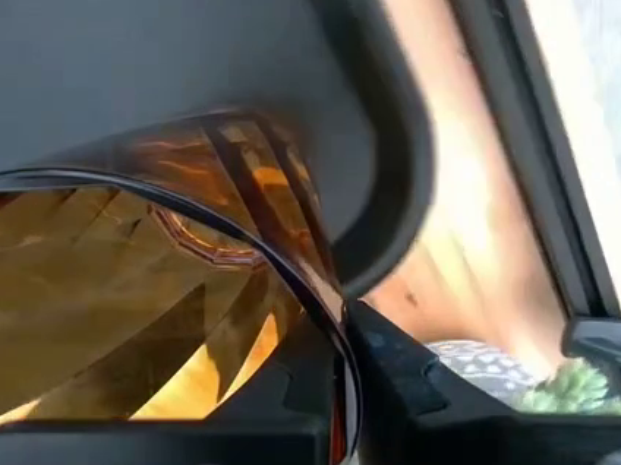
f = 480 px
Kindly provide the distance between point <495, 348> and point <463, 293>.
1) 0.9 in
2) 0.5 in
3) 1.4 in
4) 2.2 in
3) 1.4 in
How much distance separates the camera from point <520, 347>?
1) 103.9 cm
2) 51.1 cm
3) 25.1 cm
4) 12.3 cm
3) 25.1 cm
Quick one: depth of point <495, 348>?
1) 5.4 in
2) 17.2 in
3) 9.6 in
3) 9.6 in
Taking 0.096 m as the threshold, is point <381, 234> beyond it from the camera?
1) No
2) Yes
2) Yes
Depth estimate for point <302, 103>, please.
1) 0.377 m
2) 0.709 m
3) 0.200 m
3) 0.200 m
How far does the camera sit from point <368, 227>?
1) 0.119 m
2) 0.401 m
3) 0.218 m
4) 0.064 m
3) 0.218 m
